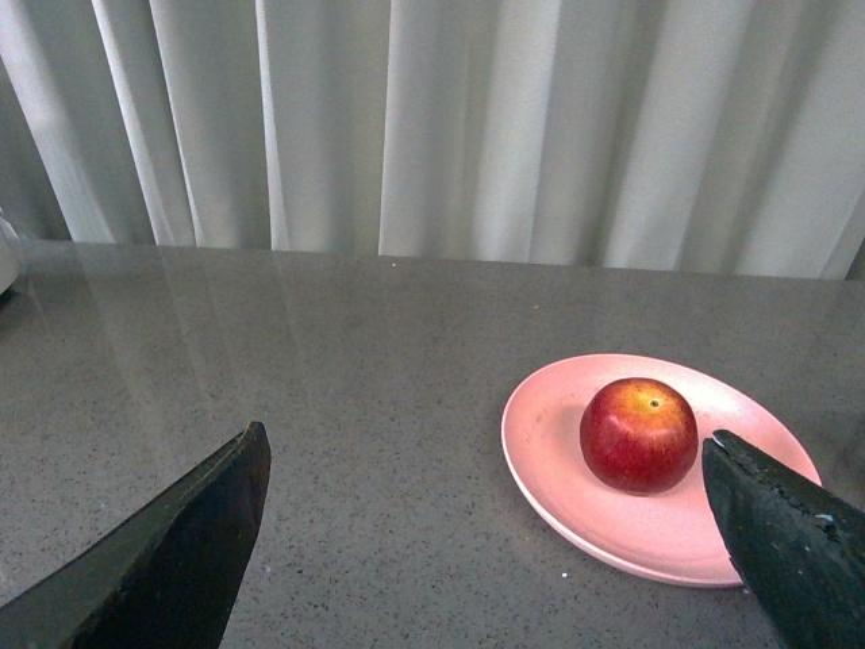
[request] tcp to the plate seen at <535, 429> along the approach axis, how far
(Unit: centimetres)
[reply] 26.1 centimetres
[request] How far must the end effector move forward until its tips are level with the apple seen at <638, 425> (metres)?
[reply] 0.202 metres
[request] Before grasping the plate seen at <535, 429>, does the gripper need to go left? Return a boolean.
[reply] false
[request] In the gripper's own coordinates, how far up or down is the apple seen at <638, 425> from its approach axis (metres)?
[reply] down: 0.164 metres
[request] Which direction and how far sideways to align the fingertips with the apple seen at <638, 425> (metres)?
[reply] right: 0.130 metres
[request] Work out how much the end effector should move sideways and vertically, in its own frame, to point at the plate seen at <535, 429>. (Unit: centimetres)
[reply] right: 7.6 centimetres, down: 21.7 centimetres
